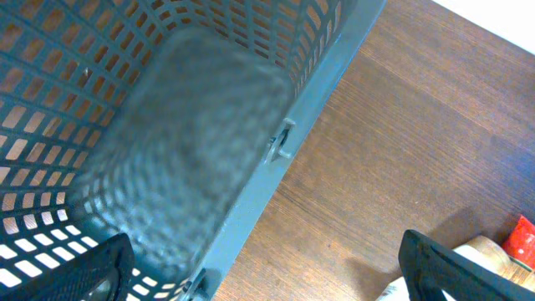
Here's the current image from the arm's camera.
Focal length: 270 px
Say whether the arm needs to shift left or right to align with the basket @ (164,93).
Left.
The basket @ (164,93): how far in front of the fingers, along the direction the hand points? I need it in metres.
0.350 metres.
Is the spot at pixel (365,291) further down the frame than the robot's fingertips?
Yes.
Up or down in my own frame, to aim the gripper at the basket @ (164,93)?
Down.
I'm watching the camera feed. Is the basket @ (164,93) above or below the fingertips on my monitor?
Above.
